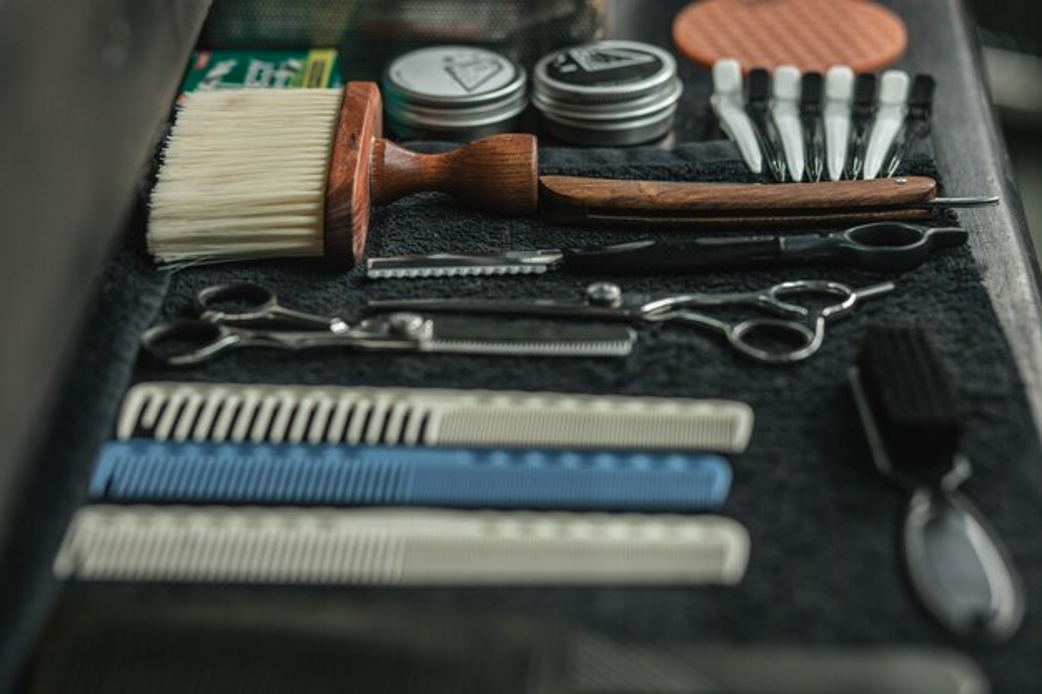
Give an estimate of the distance between the fine-tooth comb @ (398,546) and the round metal tin with lid @ (608,94). -> 260 mm
What distance separates the blue comb @ (410,475) from the lid of tin @ (605,74)? -> 246 mm
Which is at a greater distance from the camera, the lid of tin @ (605,74) or the scissors @ (686,310)? -> The lid of tin
